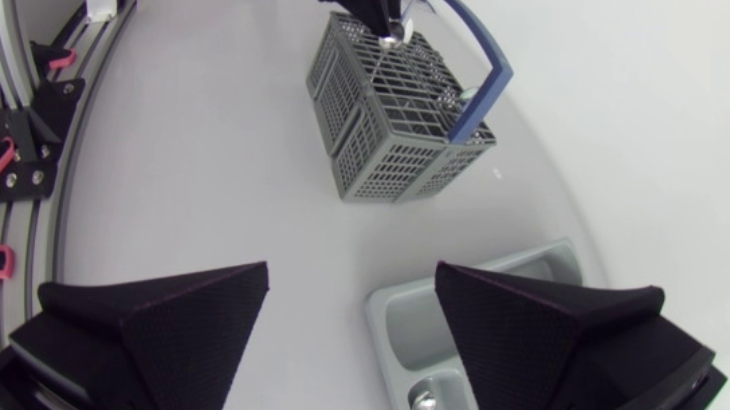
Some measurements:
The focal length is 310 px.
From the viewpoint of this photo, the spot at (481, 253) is 388 millimetres away.
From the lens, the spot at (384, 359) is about 234 millimetres away.
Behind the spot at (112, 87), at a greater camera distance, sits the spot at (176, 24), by 100 millimetres.
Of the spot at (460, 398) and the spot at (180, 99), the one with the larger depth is the spot at (180, 99).
